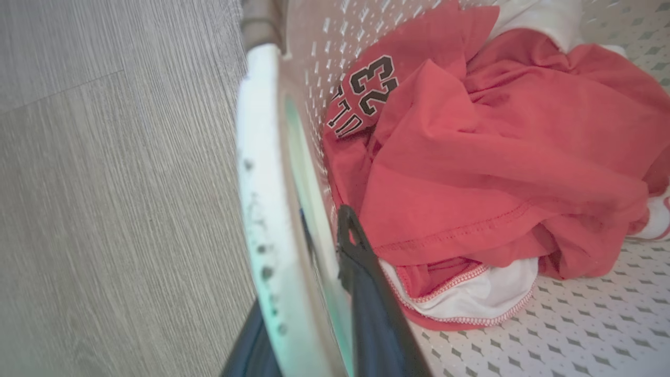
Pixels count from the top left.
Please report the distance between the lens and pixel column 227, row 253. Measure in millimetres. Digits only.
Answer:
219
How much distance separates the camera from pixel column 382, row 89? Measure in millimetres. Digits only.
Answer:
172
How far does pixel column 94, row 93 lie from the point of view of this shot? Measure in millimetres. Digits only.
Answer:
214
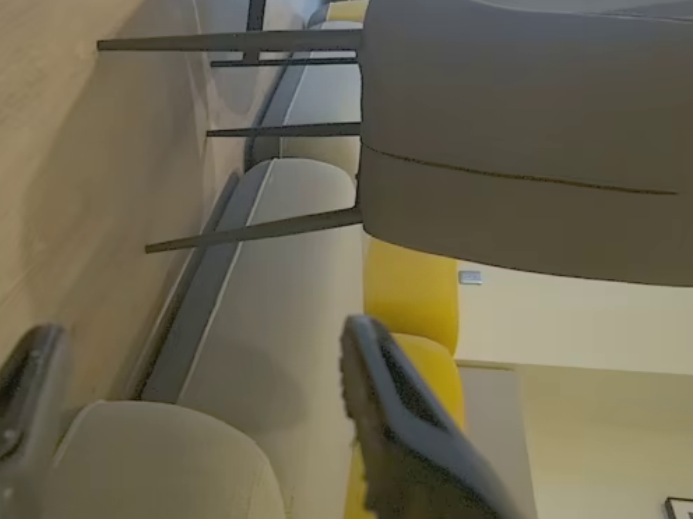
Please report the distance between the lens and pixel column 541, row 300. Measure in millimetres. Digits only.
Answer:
2971
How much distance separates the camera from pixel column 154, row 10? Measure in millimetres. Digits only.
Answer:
1228
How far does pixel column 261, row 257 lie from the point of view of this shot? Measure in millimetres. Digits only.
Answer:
1490
